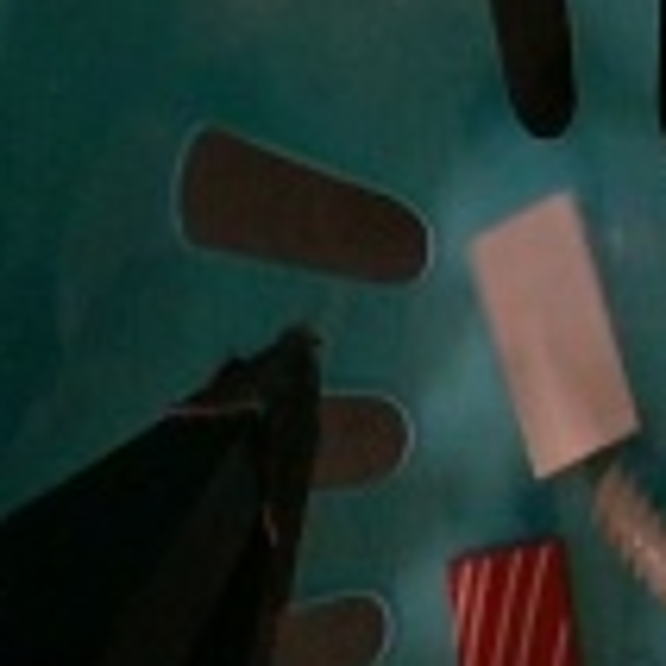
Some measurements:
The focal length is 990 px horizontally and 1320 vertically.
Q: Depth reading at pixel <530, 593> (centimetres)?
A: 19.9 centimeters
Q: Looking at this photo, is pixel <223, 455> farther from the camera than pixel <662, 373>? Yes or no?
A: no
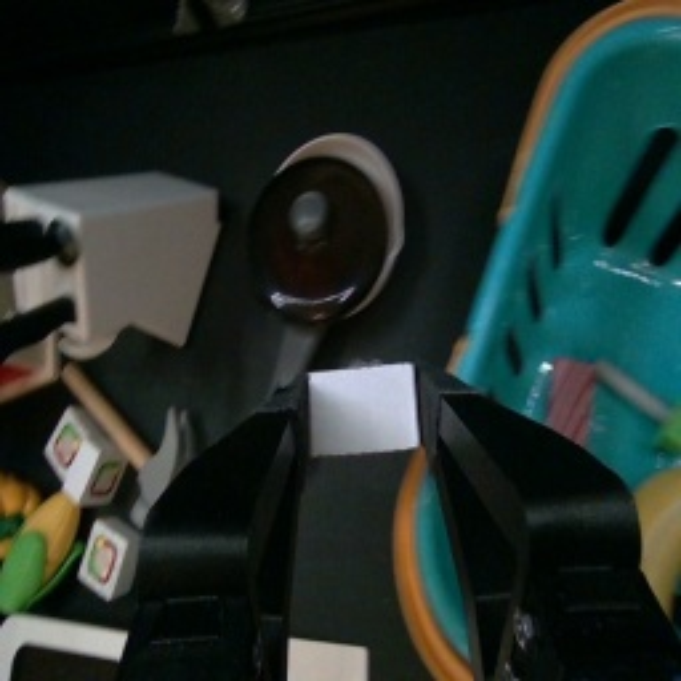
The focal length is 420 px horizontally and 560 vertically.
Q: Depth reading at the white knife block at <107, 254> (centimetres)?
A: 27.6 centimeters
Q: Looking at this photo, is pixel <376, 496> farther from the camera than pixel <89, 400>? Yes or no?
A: no
